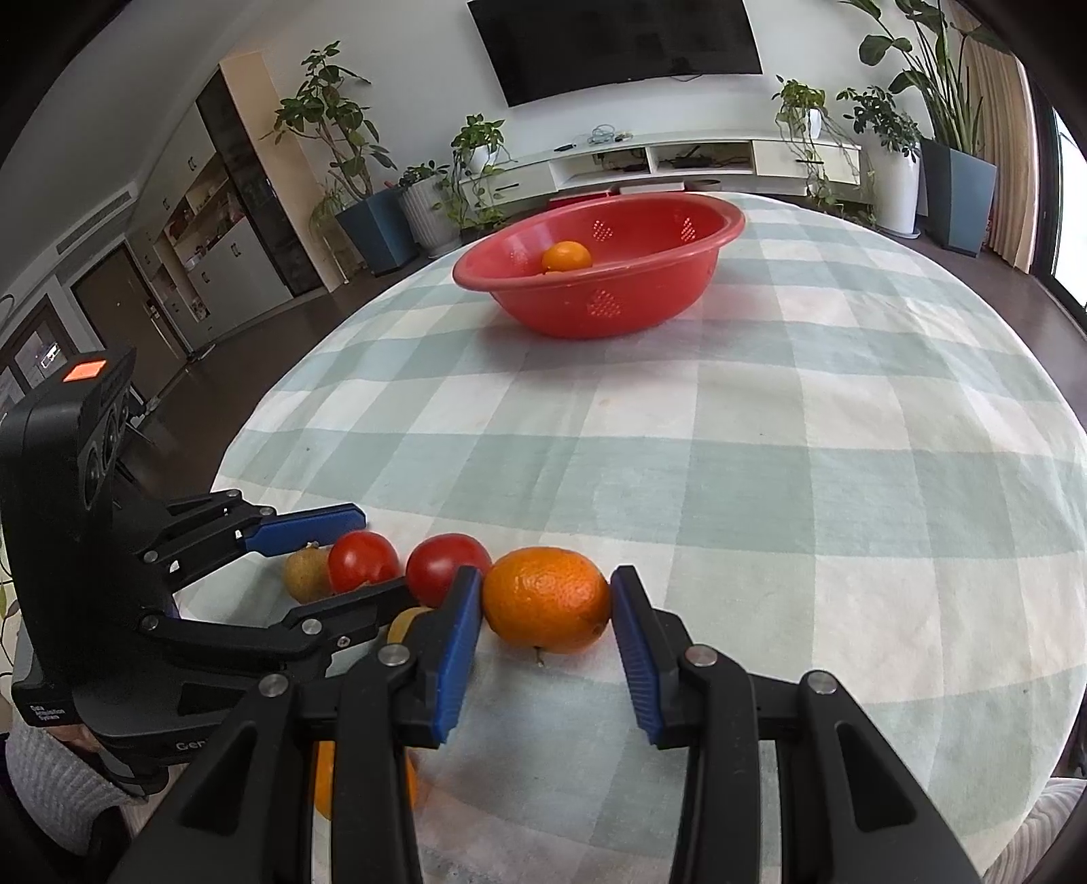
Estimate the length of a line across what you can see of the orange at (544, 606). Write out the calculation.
True size ~ 2.9 cm
Edge pixels: (537, 648), (556, 548)
Apparent size = sqrt((556 - 537)**2 + (648 - 548)**2) = 102 px
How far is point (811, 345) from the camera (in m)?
0.19
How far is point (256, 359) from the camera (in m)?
2.27
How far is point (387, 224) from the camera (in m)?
2.04
